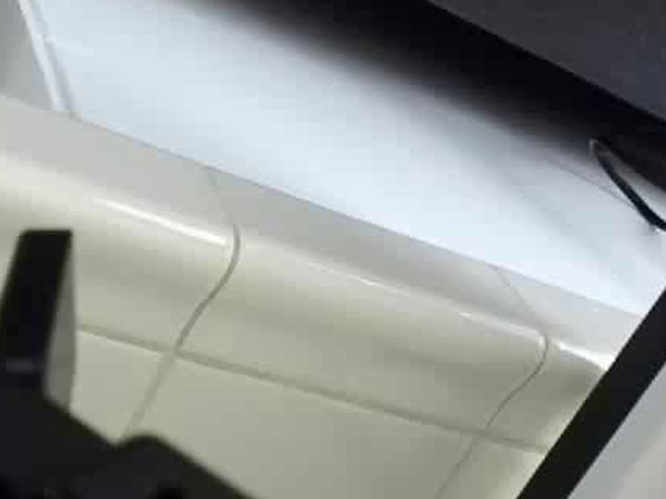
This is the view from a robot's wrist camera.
Tell me which of the spot at [276, 5] and the spot at [111, 199] sits nearer to the lens. -> The spot at [111, 199] is the nearer one.
Which is more close to camera, the spot at [197, 252] or the spot at [602, 340]? -> The spot at [197, 252] is closer to the camera.
Tell me how far it is between the spot at [276, 5] and the spot at [98, 326]. -> Approximately 47.3 cm.
How distant is the spot at [111, 199] from the spot at [602, 340]? -> Best guess: 24.2 cm.
